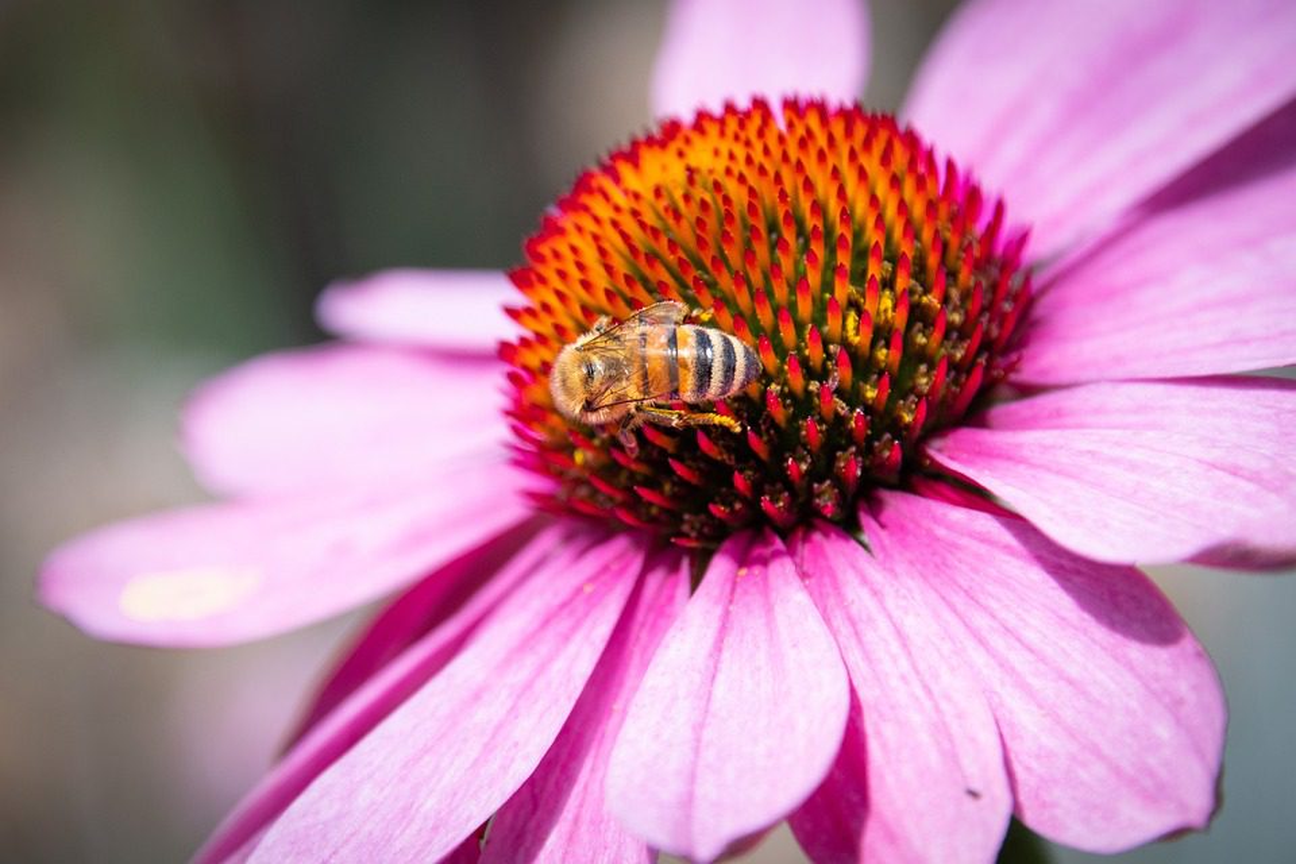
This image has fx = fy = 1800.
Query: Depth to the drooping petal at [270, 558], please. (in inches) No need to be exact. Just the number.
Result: 5
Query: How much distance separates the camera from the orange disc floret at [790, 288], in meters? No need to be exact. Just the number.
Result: 0.11
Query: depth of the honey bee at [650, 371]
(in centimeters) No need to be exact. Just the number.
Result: 10
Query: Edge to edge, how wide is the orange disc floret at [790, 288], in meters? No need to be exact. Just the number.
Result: 0.03
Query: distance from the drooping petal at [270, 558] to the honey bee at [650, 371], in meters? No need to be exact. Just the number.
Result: 0.03
